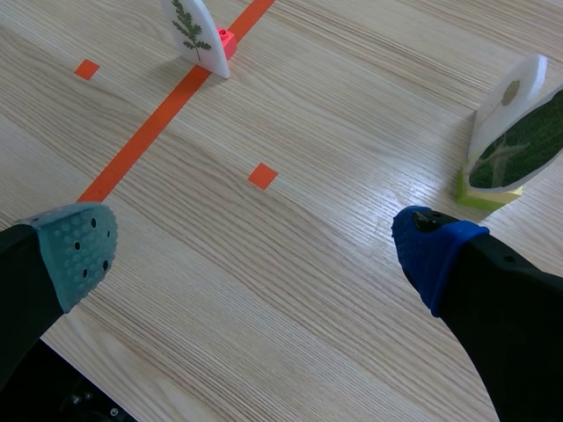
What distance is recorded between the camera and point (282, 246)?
0.291 metres

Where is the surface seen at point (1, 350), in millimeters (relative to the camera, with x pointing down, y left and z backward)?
(30, 61, -72)

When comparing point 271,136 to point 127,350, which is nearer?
point 127,350

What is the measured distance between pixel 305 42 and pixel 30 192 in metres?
0.301

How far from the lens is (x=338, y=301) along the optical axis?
27.6cm

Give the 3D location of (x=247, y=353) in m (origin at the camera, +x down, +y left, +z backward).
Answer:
(0.112, 0.031, -0.266)

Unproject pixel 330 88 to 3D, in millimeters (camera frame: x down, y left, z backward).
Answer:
(-119, -42, -337)

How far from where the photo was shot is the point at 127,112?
0.332 meters

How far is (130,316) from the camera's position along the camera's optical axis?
10.86 inches

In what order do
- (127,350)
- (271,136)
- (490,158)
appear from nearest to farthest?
1. (490,158)
2. (127,350)
3. (271,136)

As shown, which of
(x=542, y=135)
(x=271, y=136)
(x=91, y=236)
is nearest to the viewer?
(x=91, y=236)

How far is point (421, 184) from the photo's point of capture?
306mm

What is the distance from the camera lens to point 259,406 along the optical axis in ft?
0.837

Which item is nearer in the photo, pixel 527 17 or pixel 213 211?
pixel 213 211

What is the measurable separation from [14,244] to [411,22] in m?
0.401

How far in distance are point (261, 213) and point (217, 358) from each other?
0.122 metres

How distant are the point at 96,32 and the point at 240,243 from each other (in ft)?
0.925

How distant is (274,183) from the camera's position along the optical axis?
30.8cm

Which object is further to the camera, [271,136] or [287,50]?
[287,50]

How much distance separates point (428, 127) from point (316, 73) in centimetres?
12.1

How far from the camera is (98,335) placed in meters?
0.272

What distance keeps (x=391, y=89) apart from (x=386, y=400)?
0.274m

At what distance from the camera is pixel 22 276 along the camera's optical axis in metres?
0.075
